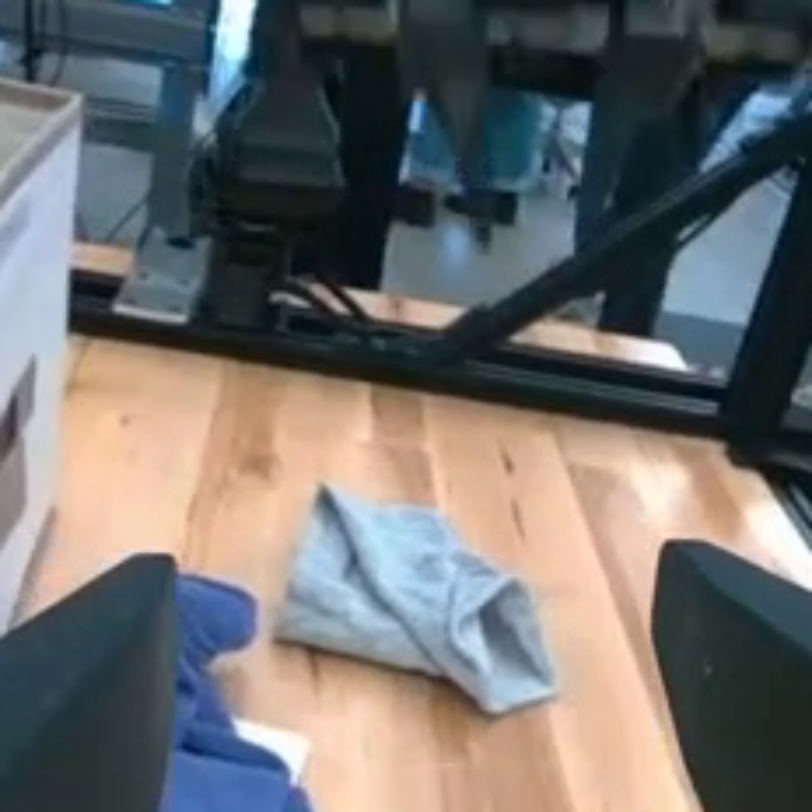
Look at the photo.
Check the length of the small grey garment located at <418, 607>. about 126 mm
